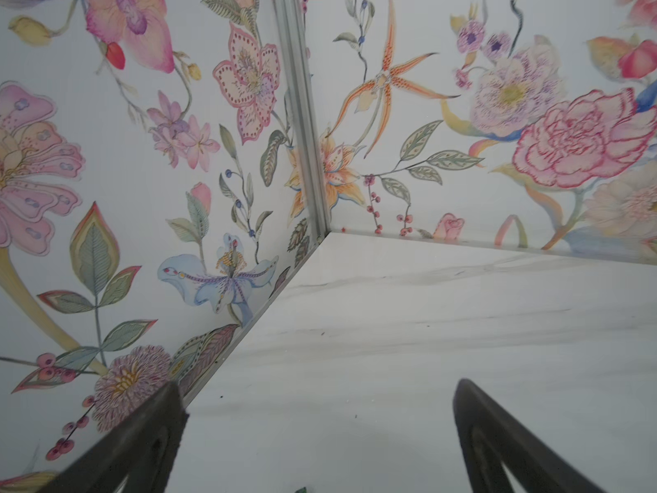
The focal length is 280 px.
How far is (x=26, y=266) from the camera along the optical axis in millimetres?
231

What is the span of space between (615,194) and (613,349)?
25.2 cm

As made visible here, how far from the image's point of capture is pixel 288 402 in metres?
0.310

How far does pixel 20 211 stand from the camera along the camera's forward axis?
223 mm

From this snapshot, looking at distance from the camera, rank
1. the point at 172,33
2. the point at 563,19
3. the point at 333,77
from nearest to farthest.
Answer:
1. the point at 172,33
2. the point at 563,19
3. the point at 333,77

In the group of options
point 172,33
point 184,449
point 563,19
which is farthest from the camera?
point 563,19

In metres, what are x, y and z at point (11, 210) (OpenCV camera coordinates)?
(-0.262, -0.028, 0.218)

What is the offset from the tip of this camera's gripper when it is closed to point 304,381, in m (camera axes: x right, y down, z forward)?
(-0.024, 0.100, 0.233)

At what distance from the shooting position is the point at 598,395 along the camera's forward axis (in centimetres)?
27.7

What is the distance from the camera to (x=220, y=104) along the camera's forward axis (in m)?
0.390

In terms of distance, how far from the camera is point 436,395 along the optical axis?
297mm

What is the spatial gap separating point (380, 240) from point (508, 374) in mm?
312

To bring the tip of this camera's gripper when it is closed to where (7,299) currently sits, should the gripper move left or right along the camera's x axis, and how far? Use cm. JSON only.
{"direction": "left", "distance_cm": 26.5}

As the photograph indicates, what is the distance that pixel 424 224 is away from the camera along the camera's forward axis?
0.579 meters

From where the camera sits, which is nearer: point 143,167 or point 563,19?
point 143,167

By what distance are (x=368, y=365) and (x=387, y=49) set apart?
469 millimetres

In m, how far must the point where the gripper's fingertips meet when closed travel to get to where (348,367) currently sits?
0.258

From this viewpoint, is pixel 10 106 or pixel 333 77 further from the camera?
pixel 333 77

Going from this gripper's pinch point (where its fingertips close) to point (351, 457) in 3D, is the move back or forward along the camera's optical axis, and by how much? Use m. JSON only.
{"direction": "forward", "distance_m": 0.164}

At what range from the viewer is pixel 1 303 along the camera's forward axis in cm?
22.0

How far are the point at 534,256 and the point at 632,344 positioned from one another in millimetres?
169

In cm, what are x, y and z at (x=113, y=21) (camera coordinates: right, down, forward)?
(-21.6, -21.1, 26.4)

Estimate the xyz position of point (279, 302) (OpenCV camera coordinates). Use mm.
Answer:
(-80, 84, 451)

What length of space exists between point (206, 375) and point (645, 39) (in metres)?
0.732

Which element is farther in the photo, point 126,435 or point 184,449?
point 184,449

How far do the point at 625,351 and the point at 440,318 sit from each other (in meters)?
0.184

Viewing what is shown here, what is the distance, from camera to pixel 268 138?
1.602ft
